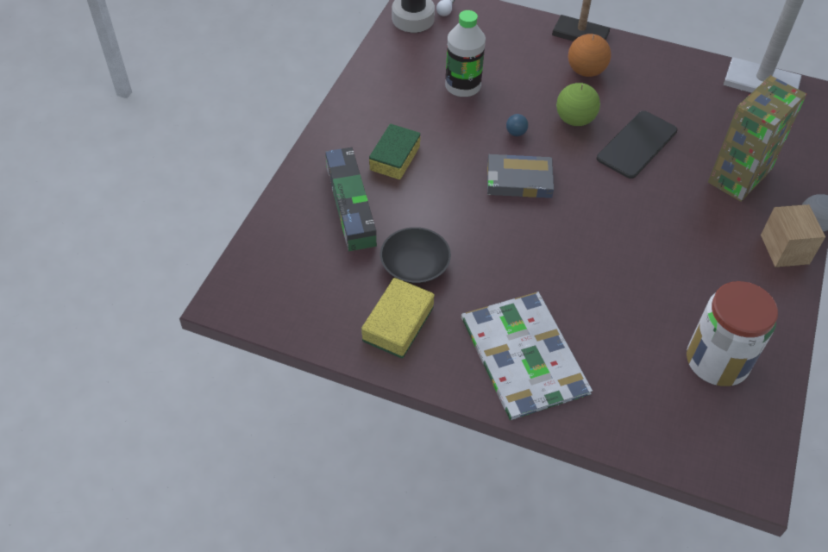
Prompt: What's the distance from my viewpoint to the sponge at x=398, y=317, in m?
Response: 1.30

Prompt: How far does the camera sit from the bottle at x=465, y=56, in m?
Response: 1.56

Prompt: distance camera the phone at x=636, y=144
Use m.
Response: 1.55

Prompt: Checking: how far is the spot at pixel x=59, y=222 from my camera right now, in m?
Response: 2.57

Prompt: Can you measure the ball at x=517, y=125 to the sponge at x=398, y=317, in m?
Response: 0.44

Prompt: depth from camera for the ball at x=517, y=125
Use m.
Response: 1.54

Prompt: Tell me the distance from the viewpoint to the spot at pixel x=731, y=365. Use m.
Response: 1.23

